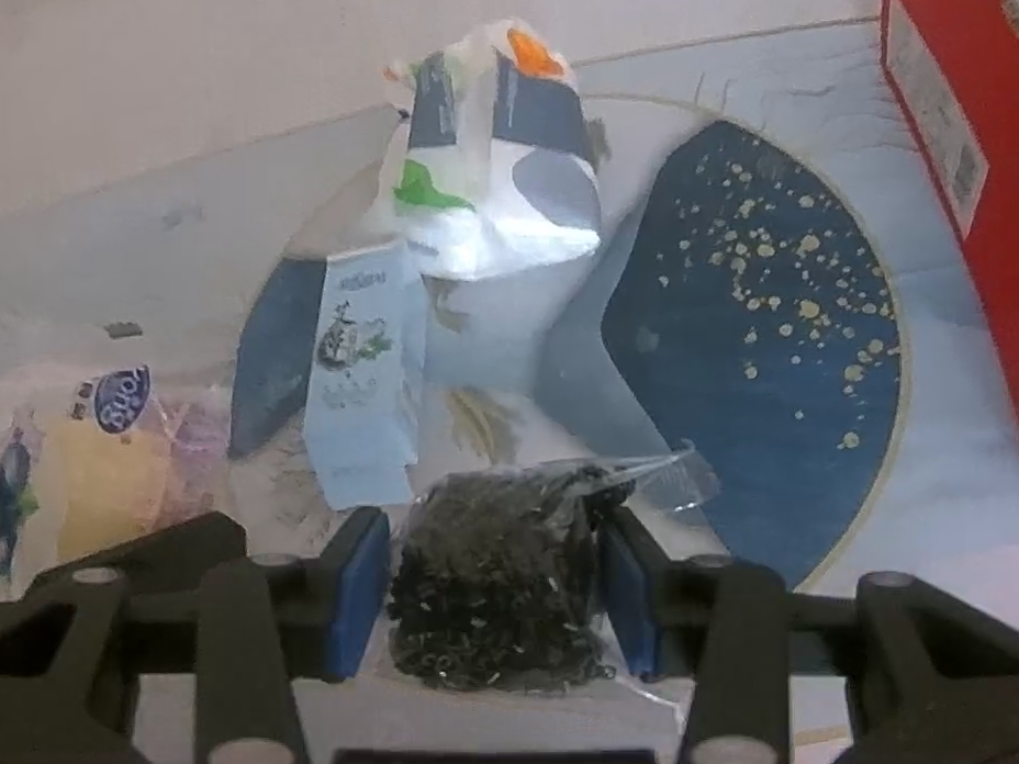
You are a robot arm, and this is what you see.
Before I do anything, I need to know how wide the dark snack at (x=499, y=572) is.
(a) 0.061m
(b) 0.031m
(b)
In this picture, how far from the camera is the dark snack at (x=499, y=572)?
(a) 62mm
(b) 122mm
(b)
